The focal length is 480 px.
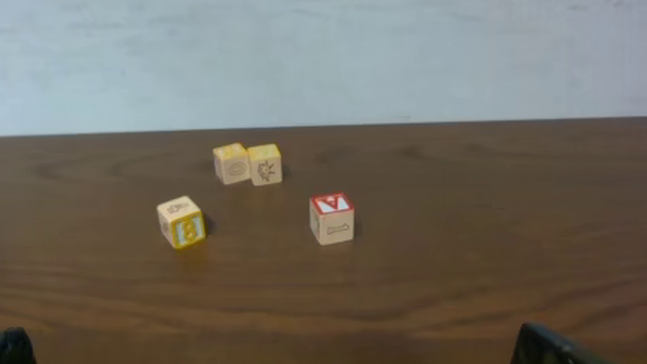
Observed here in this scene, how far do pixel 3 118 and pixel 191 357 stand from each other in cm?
49.9

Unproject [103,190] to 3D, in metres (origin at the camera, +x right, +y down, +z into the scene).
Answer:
(-0.231, 0.009, 0.482)

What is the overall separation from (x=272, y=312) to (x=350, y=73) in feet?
1.093

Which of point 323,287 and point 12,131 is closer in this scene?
point 323,287

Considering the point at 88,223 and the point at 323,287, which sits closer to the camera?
the point at 323,287

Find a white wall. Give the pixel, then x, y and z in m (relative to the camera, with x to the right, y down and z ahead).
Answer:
(268, 15), at (-0.064, -0.188, 0.545)

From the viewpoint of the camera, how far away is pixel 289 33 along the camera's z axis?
554mm

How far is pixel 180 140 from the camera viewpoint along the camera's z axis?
58.4 cm

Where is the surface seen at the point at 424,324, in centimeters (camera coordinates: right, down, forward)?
(6.5, 9.4, 32.6)

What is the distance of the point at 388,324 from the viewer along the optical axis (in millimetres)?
325

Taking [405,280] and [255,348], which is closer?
[255,348]

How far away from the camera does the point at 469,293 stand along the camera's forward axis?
351mm

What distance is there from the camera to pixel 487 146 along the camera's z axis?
55.1 centimetres

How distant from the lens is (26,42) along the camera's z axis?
0.554m

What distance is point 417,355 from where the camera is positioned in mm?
304

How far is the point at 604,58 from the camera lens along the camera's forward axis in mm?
574

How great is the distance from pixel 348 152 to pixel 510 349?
28.6 cm

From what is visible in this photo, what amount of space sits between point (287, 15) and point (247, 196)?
0.219 meters
